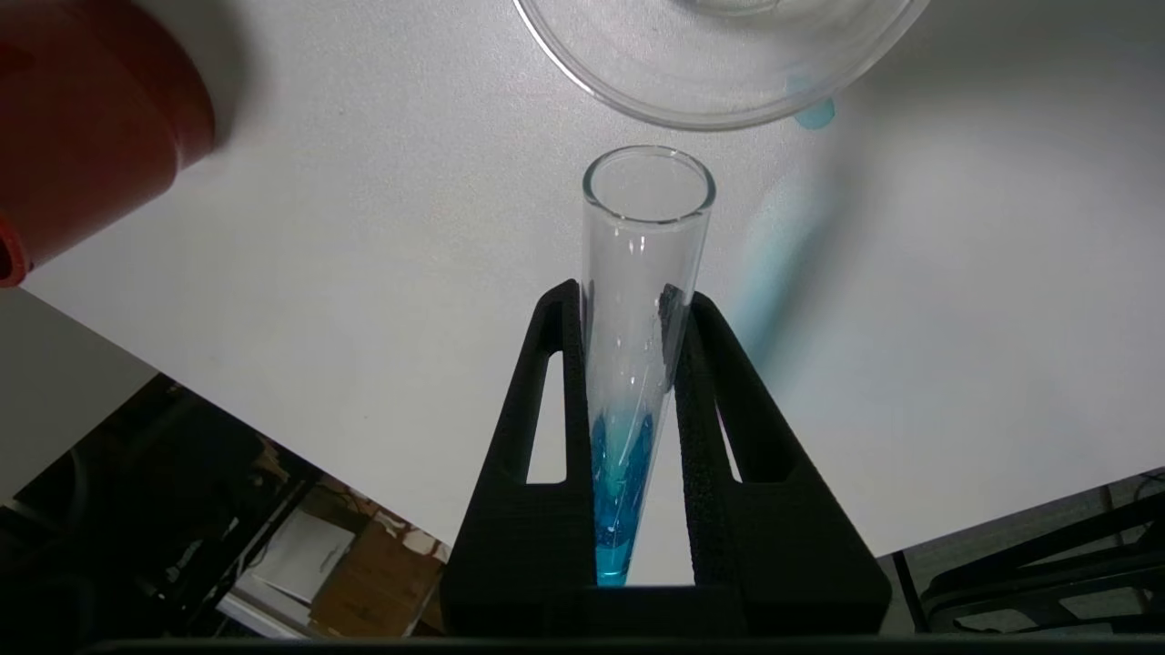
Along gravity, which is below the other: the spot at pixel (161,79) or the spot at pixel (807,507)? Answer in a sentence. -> Of the spot at pixel (161,79) and the spot at pixel (807,507), the spot at pixel (161,79) is lower.
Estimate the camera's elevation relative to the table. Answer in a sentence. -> The camera is 172 mm above the table.
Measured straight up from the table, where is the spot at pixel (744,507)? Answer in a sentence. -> The spot at pixel (744,507) is 126 mm above the table.
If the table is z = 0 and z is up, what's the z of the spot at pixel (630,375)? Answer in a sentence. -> Relative to the table, the height of the spot at pixel (630,375) is 94 mm.
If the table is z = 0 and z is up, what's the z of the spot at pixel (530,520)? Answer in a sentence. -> Measured up from the table, the spot at pixel (530,520) is at 137 mm.
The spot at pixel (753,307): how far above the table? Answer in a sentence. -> Relative to the table, the height of the spot at pixel (753,307) is 0 mm.
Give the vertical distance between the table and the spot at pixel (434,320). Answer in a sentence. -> The spot at pixel (434,320) is 0 mm above the table.
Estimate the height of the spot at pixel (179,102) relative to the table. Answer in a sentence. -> The spot at pixel (179,102) is 18 mm above the table.
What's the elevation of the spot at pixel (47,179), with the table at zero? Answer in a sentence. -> Relative to the table, the height of the spot at pixel (47,179) is 74 mm.
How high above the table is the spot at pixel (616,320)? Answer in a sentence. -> Relative to the table, the height of the spot at pixel (616,320) is 93 mm.
